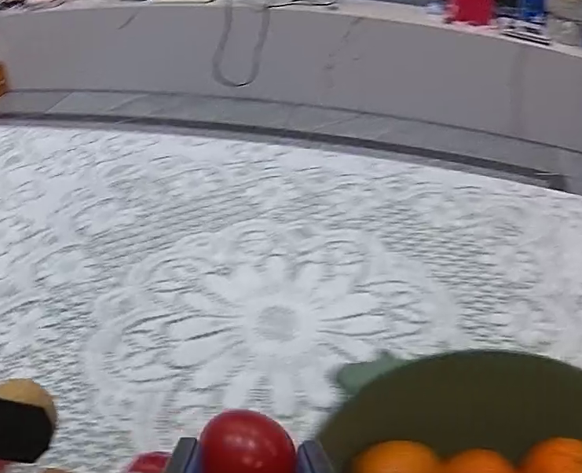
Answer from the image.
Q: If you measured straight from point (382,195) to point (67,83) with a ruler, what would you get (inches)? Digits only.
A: 67.1
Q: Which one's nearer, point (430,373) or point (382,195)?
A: point (430,373)
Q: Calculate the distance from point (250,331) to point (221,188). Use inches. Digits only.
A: 7.9
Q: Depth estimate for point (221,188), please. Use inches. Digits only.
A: 21.9
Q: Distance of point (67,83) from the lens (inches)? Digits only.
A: 76.0
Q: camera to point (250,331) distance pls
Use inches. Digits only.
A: 15.5
